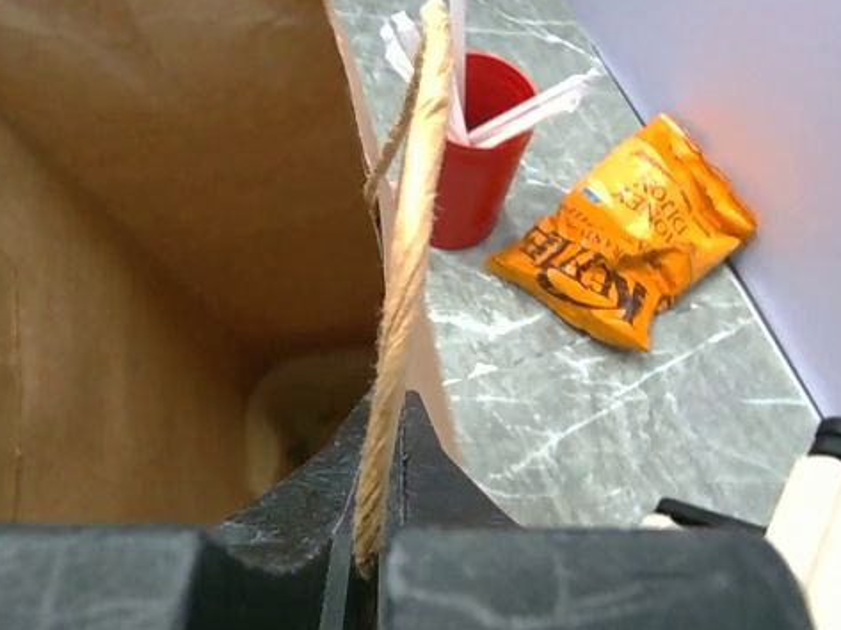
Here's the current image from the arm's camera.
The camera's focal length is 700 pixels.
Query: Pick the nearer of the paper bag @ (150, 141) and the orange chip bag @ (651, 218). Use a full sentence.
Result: Depth-wise, of the paper bag @ (150, 141) and the orange chip bag @ (651, 218), the nearer is the paper bag.
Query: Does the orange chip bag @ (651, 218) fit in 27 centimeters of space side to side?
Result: Yes
